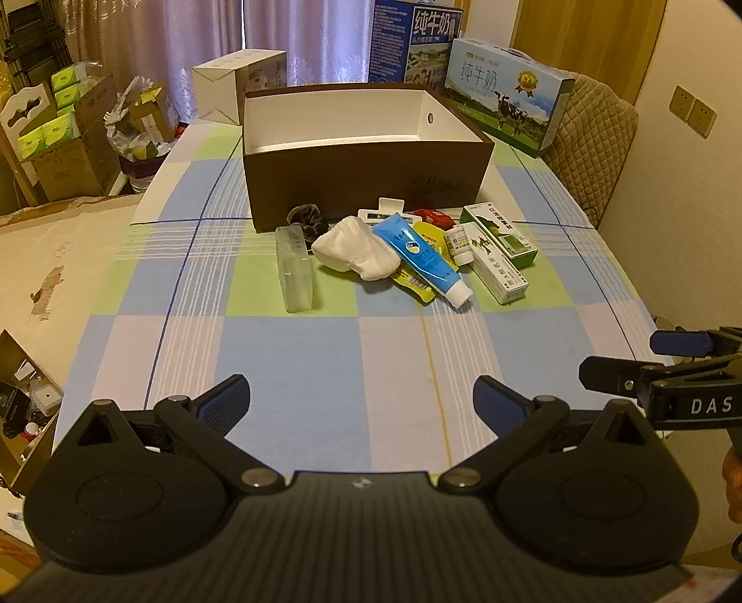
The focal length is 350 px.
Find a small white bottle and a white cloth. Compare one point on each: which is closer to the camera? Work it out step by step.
Small white bottle: at (457, 241), depth: about 42.4 cm
White cloth: at (348, 246), depth: about 38.5 cm
Depths: 38.5 < 42.4
Closer: white cloth
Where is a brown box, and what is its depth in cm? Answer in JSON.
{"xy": [338, 147], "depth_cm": 39.1}
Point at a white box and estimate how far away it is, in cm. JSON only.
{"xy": [222, 80], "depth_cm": 57.8}
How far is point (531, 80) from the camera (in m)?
0.571
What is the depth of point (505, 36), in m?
0.674
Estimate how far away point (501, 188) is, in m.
0.582
